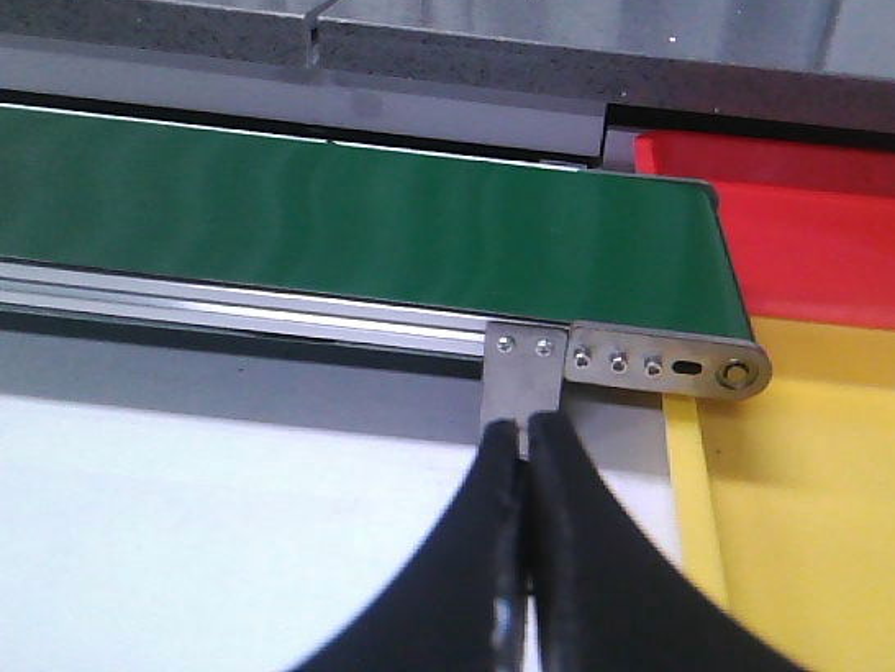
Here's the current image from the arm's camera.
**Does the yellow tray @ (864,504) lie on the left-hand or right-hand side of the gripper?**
For the yellow tray, it's right.

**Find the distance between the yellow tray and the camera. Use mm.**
Its depth is about 341 mm.

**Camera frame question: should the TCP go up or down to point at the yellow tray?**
Move the hand down.

